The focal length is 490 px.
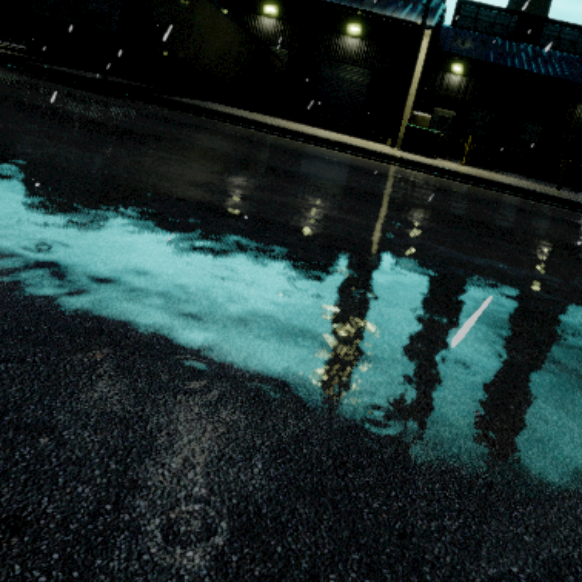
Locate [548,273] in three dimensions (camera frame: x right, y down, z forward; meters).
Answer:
(2.93, -0.20, 5.23)

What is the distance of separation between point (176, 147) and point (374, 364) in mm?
6706

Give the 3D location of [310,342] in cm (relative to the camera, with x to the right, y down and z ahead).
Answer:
(12, 26, 266)

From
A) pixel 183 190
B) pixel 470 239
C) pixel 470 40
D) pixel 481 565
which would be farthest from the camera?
pixel 470 40

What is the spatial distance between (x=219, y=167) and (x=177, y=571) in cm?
645

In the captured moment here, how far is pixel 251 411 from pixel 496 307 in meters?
2.51

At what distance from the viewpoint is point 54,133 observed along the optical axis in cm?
702

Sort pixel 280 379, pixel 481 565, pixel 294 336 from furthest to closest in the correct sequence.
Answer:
1. pixel 294 336
2. pixel 280 379
3. pixel 481 565

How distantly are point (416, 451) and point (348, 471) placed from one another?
0.32 metres

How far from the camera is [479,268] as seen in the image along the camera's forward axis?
4.80m

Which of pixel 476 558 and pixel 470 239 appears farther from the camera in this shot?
pixel 470 239

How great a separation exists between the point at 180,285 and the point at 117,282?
333 mm

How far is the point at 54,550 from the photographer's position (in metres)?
1.41

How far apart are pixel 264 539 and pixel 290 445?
0.41m

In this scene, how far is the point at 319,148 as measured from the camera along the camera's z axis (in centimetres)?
1414

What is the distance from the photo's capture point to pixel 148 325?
8.32ft

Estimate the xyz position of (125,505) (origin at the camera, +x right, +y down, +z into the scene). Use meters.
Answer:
(-0.44, 0.59, 1.56)

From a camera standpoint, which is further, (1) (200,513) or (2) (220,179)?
(2) (220,179)

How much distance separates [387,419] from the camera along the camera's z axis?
7.00ft

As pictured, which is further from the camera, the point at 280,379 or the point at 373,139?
the point at 373,139

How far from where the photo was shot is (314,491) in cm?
170

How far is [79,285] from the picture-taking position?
9.21 feet

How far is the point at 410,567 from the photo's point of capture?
4.88 feet
